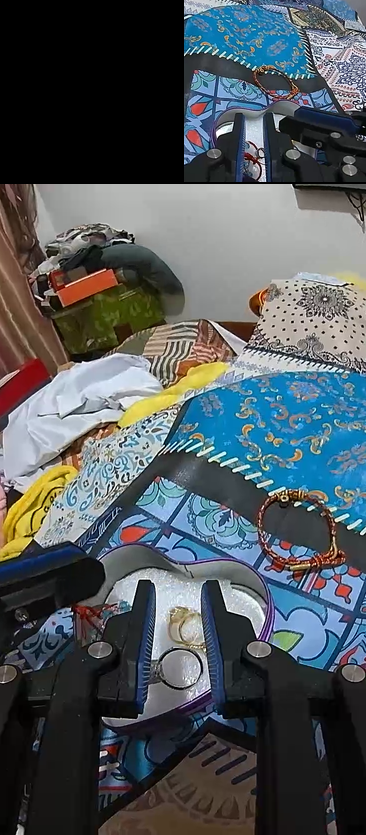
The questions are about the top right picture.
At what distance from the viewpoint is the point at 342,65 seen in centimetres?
31.4

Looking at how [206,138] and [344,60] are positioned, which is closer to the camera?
[206,138]

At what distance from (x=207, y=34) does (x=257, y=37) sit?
3.63 inches

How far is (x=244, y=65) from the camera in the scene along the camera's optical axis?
244 millimetres

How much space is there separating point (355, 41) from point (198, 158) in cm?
38.4

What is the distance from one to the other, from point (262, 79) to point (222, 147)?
0.168 meters

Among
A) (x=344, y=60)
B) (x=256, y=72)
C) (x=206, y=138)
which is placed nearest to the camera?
(x=206, y=138)

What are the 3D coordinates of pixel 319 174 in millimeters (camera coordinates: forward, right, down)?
(70, 19, 35)

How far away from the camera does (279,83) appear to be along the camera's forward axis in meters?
0.256

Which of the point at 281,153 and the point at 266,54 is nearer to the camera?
the point at 281,153

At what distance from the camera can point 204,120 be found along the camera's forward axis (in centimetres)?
17.8

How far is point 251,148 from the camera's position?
0.516 ft

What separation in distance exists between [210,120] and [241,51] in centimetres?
12.1

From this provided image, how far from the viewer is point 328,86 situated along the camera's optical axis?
27.1 cm

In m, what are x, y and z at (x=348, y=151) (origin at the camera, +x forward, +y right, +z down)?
(0.099, 0.044, 0.036)

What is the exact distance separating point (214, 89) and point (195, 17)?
134mm

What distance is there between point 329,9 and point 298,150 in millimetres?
764

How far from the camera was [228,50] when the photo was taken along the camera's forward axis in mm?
240

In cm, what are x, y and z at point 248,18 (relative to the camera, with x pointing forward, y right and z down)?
(31.6, -4.7, -13.2)

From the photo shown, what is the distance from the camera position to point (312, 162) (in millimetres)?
78

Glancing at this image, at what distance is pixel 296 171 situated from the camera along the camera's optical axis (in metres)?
0.074

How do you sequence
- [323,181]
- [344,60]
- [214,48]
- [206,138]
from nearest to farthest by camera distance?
[323,181]
[206,138]
[214,48]
[344,60]

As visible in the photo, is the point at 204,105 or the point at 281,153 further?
the point at 204,105
